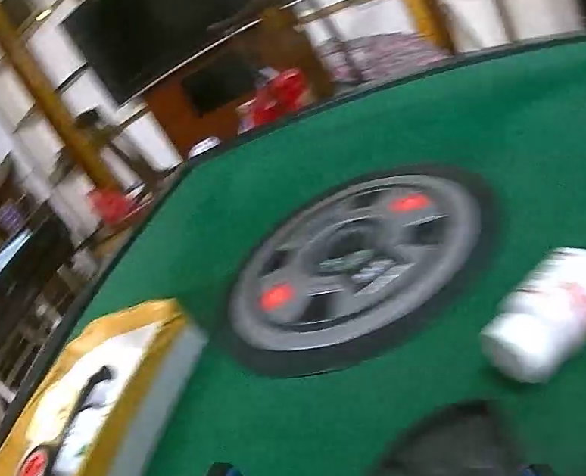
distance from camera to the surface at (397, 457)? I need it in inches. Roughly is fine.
6 inches
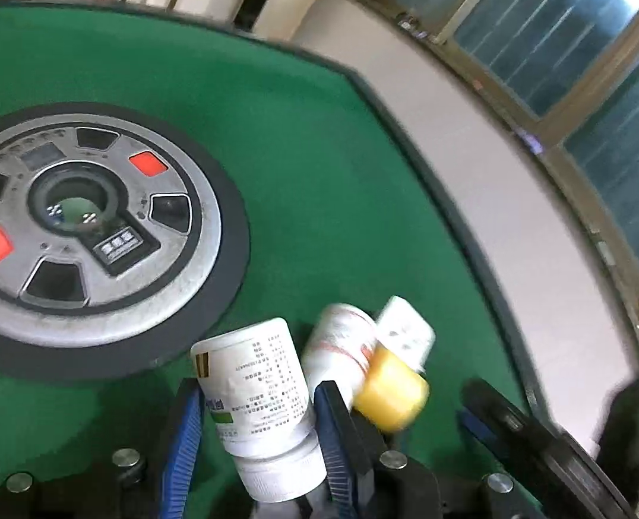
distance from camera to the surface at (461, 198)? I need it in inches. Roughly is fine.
46 inches
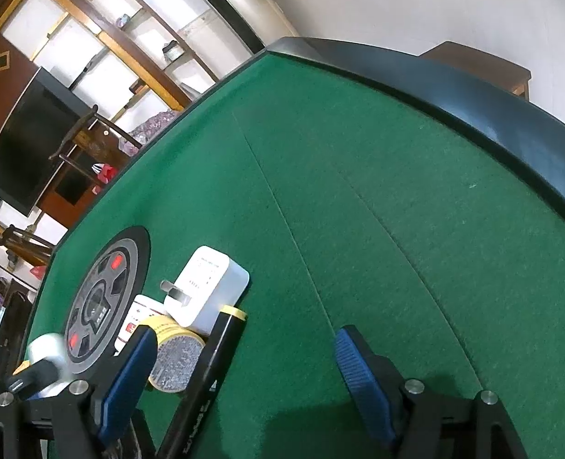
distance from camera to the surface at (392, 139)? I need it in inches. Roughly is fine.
7 inches
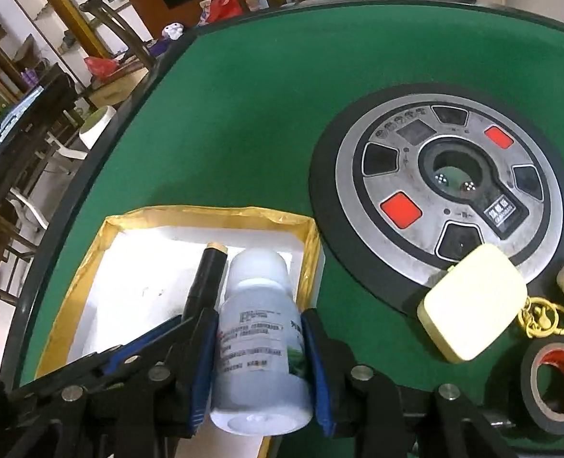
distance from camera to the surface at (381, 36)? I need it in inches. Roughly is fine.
12 inches
